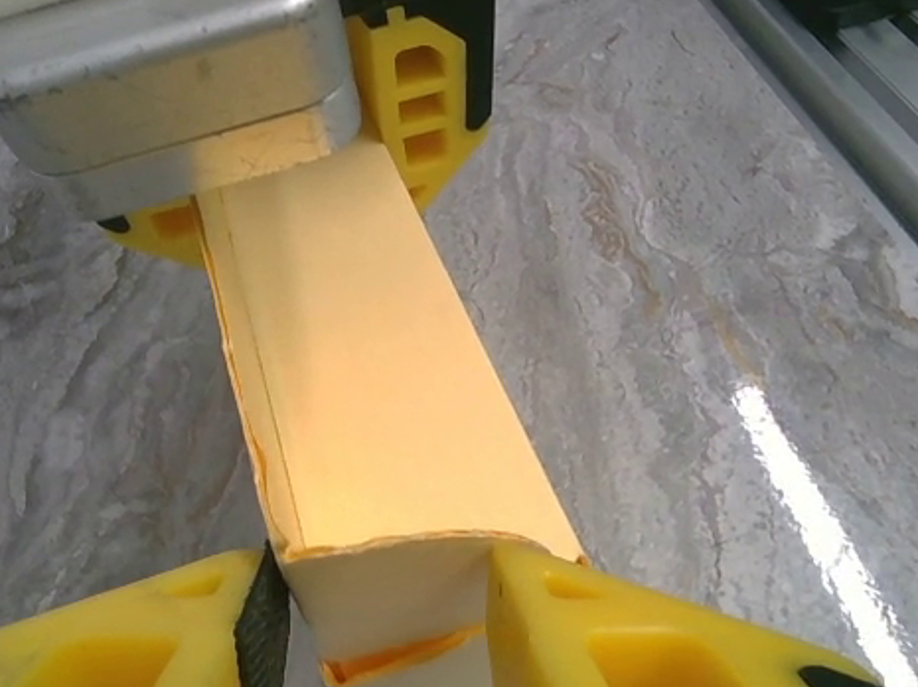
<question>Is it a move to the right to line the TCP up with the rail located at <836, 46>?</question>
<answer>Yes.</answer>
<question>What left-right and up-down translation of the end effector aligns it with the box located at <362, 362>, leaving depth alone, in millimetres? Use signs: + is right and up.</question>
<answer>-3, 14</answer>
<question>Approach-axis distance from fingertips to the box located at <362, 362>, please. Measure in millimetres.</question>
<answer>31</answer>
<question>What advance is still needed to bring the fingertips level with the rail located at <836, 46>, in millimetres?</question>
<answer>264</answer>
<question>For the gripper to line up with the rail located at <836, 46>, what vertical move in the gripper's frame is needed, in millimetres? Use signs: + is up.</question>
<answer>31</answer>
